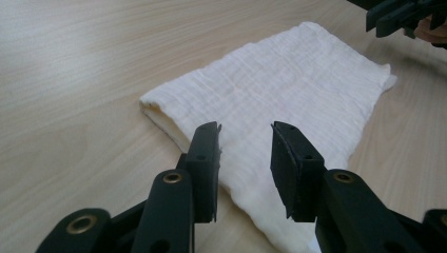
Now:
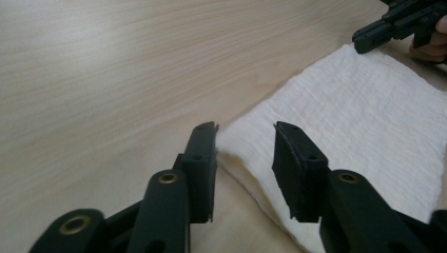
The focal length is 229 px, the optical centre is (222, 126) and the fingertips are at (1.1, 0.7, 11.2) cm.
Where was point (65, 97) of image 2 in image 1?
[9, 86]
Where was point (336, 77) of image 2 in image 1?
[273, 50]
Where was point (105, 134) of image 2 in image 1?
[49, 115]
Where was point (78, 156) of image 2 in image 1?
[20, 134]
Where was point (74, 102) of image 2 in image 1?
[17, 90]
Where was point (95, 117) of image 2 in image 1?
[39, 101]
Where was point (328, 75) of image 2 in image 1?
[264, 49]
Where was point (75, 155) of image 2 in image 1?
[17, 133]
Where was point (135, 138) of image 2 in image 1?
[77, 116]
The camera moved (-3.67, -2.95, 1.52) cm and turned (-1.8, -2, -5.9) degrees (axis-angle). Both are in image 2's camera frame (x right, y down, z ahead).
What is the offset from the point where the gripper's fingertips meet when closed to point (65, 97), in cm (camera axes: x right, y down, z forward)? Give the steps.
In image 1: (9, 86)
Lens distortion: small
Without the rotation = (9, 86) rotated by (1.8, 2, 5.9) degrees = (27, 59)
Shift in x = 27 - 65 = -38 px
Pixels from centre = 27 - 222 = -195 px
Depth = (focal length * move right - pixels from centre * move ahead) / shift = (229 * (-3.67) - (-195) * 1.52) / (-38) = (-840.43 - (-296.4)) / (-38) = -544.03 / (-38) = 14.3 cm
Right of the camera = (x - centre x) * depth / focal length = (65 - 222) * 14.3 / 229 = -9.8 cm
Down from the camera = (y - centre y) * depth / focal length = (97 - 126) * 14.3 / 229 = -1.8 cm
From the fingertips = (right, down, depth) - fingertips = (-9.8, -1.8, 14.3) - (1.1, 0.7, 11.2) = (-10.9, -2.5, 3.1) cm
Is that point where the fingertips would close? no
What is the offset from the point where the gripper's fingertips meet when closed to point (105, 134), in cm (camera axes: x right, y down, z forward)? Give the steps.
In image 1: (49, 115)
Lens distortion: small
Without the rotation = (49, 115) rotated by (1.8, 2, 5.9) degrees = (63, 91)
Shift in y = 91 - 134 = -43 px
Pixels from centre = 91 - 126 = -35 px
Depth = (focal length * move down - pixels from centre * move ahead) / shift = (229 * (-2.95) - (-35) * 1.52) / (-43) = (-675.55 - (-53.2)) / (-43) = -622.35 / (-43) = 14.5 cm
Right of the camera = (x - centre x) * depth / focal length = (105 - 222) * 14.5 / 229 = -7.4 cm
Down from the camera = (y - centre y) * depth / focal length = (134 - 126) * 14.5 / 229 = 0.5 cm
From the fingertips = (right, down, depth) - fingertips = (-7.4, 0.5, 14.5) - (1.1, 0.7, 11.2) = (-8.5, -0.2, 3.3) cm
Is that point where the fingertips would close? no
